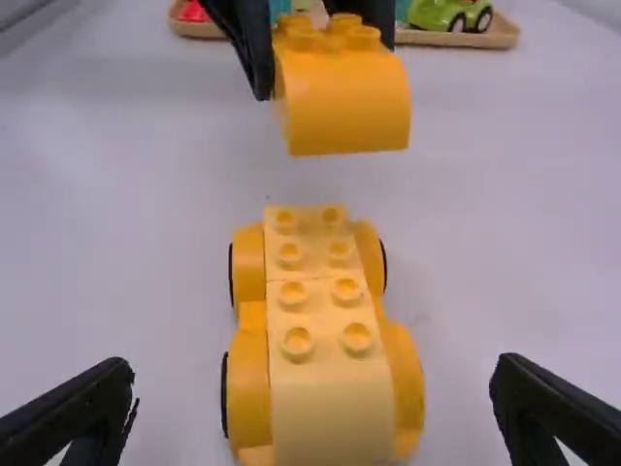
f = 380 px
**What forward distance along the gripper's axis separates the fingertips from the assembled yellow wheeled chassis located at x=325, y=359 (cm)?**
That'd be 0.6 cm.

